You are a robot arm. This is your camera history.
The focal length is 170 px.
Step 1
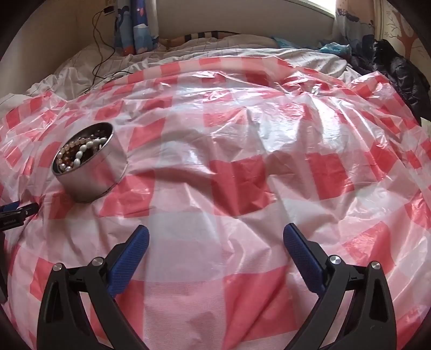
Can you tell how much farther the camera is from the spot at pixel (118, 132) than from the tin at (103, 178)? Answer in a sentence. It's 8.9 cm deeper.
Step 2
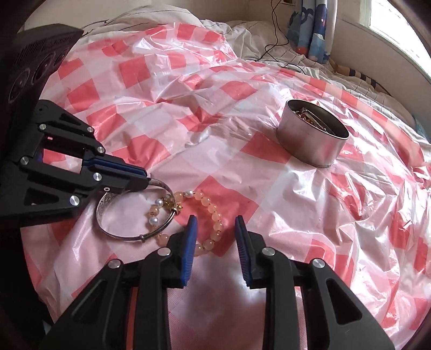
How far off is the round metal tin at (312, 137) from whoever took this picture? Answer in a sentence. Its depth is about 16.2 cm.
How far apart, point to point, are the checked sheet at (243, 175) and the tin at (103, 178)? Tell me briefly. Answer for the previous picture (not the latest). About 14.1 cm, straight-line.
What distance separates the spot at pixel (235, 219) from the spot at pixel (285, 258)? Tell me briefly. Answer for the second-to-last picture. Straight line: 5.1 cm.
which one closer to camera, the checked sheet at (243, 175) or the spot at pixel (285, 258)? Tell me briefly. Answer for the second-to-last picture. The spot at pixel (285, 258).
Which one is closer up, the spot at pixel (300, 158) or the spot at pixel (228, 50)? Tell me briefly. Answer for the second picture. Looks like the spot at pixel (300, 158).
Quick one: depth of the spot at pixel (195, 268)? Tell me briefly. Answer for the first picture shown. Looks like 10.4 cm.
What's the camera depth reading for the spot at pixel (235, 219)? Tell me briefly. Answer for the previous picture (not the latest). 12.9 cm from the camera.
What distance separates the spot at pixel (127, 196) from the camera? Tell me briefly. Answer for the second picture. About 13.1 cm.
